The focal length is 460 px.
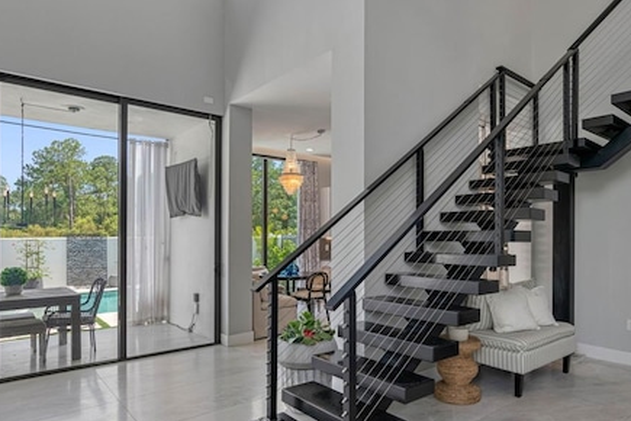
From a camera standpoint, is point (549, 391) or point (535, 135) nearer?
point (549, 391)

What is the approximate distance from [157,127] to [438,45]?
314 centimetres

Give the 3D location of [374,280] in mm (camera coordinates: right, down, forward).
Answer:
(500, 582, 3740)

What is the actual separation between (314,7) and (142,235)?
115 inches

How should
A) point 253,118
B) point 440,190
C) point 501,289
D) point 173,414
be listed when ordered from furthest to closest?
point 253,118 → point 501,289 → point 173,414 → point 440,190

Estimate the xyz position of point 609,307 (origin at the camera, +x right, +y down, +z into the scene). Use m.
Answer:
(3.04, 0.99, 4.42)

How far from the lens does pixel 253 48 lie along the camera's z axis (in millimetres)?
5194

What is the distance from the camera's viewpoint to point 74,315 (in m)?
4.72

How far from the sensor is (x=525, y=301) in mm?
4042

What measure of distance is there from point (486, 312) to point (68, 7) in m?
4.80

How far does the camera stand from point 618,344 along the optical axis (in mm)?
4338

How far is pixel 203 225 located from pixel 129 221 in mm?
854

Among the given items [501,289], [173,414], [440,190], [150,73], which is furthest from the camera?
[150,73]

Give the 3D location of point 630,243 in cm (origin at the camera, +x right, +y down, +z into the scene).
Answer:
(315, 33, 429)

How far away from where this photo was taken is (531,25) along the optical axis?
5347mm

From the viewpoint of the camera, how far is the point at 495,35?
15.9ft

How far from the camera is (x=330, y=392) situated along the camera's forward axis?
2.89 m

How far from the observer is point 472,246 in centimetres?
348

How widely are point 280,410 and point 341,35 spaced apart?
10.2 ft

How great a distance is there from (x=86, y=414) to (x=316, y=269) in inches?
252

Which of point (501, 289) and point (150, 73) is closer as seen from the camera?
point (501, 289)

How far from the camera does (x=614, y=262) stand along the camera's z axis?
4.40m

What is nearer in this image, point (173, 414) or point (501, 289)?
point (173, 414)
